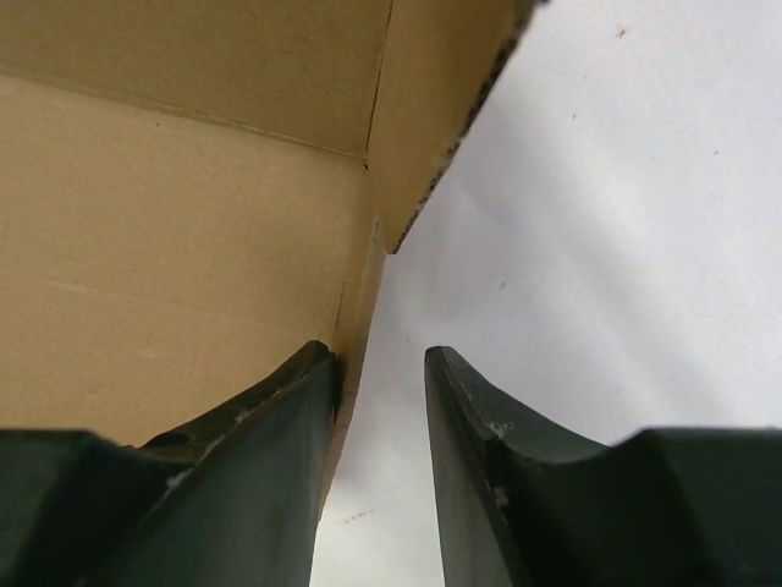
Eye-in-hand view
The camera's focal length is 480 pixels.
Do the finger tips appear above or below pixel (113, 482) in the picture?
Above
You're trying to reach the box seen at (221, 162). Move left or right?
Left
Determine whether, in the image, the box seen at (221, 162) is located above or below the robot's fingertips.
Above
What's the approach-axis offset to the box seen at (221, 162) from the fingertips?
0.035 meters
